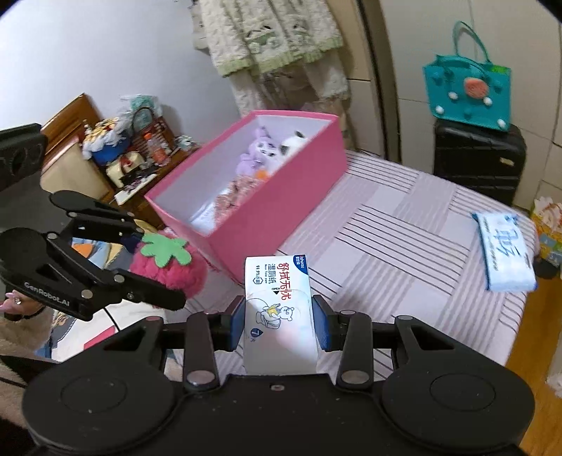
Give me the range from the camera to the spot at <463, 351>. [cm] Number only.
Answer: 6.1
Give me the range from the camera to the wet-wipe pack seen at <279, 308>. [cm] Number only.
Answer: 14.4
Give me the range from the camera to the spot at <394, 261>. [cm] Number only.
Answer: 29.5
